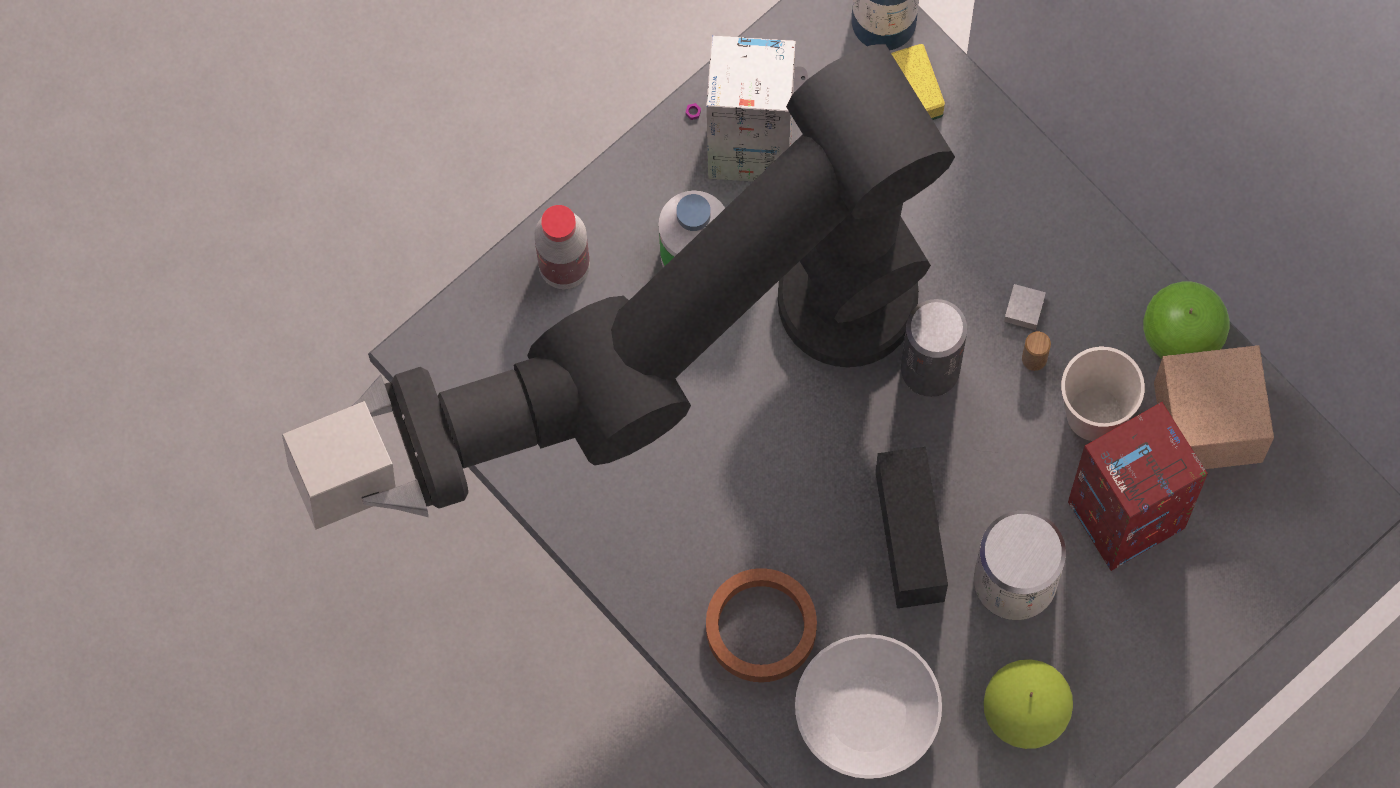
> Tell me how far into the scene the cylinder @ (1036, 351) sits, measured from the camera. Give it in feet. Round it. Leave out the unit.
12
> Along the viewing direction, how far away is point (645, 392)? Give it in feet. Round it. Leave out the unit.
11
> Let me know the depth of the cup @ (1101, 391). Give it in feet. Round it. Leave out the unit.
12
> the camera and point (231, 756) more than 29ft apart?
no
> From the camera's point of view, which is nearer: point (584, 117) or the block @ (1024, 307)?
block @ (1024, 307)
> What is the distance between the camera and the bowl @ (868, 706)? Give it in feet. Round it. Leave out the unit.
12
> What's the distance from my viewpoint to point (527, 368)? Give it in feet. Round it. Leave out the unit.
11
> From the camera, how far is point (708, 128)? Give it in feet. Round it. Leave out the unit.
12
